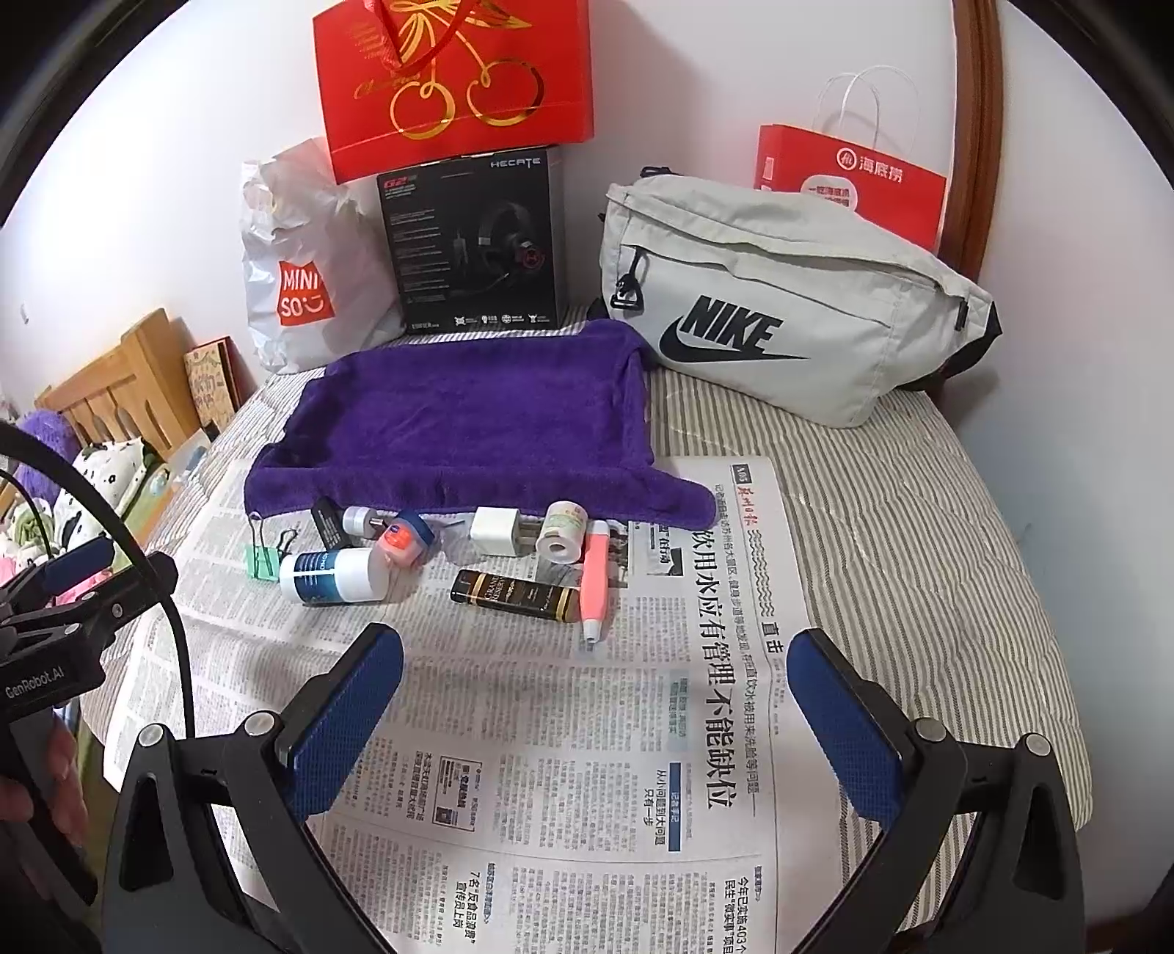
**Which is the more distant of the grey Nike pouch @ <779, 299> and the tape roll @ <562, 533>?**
The grey Nike pouch.

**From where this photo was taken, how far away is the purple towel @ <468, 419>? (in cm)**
About 40.8 cm.

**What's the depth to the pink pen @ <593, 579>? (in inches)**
About 10.9 in.

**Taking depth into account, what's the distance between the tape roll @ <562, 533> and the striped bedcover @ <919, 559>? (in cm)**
About 27.4 cm.

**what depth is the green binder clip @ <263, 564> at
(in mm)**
About 286 mm.

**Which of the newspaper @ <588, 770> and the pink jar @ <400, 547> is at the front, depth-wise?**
The newspaper.

